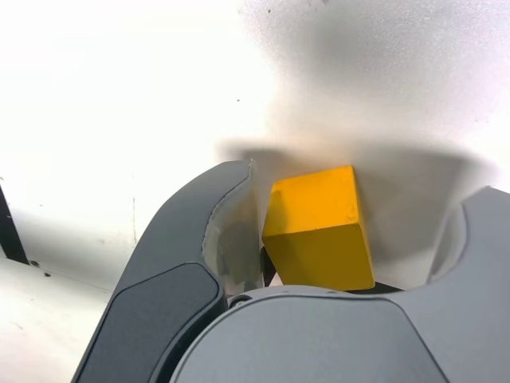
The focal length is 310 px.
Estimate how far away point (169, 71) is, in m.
0.134
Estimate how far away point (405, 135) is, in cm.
13.3
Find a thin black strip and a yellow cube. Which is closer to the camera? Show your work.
Thin black strip: pixel (13, 246), depth ≈ 24.2 cm
Yellow cube: pixel (314, 235), depth ≈ 11.8 cm
Compare the depths: 11.8 < 24.2
Closer: yellow cube
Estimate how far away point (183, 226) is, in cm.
8.6
